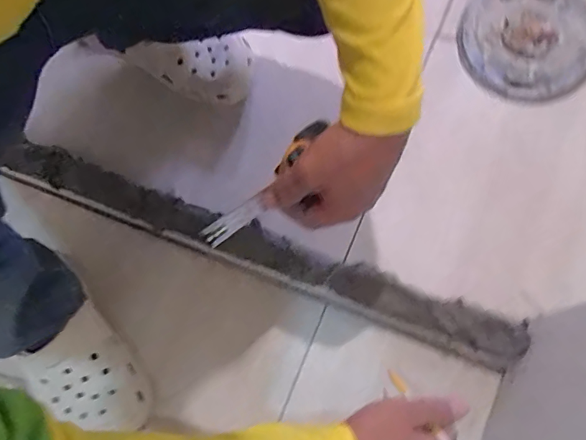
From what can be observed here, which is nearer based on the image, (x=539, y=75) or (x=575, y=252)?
(x=575, y=252)

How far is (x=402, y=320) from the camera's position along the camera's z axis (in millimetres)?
529

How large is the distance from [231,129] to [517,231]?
41.1 cm

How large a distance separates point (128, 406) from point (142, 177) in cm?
30.6

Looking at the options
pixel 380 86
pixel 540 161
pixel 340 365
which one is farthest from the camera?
pixel 540 161

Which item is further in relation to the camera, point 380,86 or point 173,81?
point 173,81

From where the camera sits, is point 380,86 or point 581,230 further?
point 581,230

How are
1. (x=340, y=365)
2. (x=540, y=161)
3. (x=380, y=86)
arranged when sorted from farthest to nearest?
(x=540, y=161), (x=340, y=365), (x=380, y=86)

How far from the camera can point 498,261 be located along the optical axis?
59.9 centimetres

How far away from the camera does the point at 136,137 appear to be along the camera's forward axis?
66.4cm

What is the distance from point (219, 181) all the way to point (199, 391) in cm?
28.1

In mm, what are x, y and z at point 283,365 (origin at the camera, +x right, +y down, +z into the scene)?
(-11, 187, 573)

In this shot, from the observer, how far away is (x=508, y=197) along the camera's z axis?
0.622 meters

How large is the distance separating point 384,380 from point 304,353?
10.6cm

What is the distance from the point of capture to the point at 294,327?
1.926ft

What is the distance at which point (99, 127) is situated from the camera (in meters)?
0.657

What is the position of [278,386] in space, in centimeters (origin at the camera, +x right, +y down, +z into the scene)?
(-1.8, 21.1, 56.2)

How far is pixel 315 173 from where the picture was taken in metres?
0.364

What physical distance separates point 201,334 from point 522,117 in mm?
520

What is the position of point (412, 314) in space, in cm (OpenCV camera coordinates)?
(13.9, 11.1, 52.4)

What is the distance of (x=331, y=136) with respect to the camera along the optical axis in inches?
13.98

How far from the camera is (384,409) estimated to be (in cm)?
39.9

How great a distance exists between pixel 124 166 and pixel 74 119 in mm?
86
